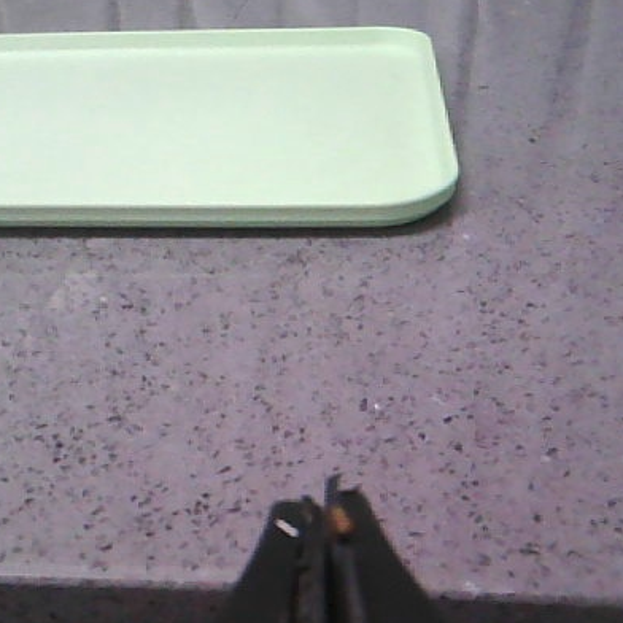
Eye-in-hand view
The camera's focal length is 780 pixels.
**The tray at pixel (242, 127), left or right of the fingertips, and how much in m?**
left 0.038 m

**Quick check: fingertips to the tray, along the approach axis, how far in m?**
0.312 m

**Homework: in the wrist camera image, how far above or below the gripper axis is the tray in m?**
up 0.034 m

